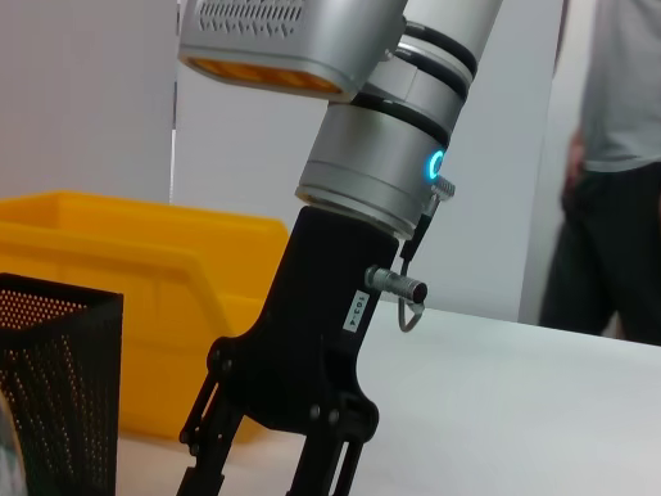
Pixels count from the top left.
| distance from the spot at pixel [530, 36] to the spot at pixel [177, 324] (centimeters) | 49.3 |
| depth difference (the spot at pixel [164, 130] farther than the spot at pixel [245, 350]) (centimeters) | 55.3 |
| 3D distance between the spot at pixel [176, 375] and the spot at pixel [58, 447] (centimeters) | 11.2 |
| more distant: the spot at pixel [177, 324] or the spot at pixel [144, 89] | spot at pixel [144, 89] |
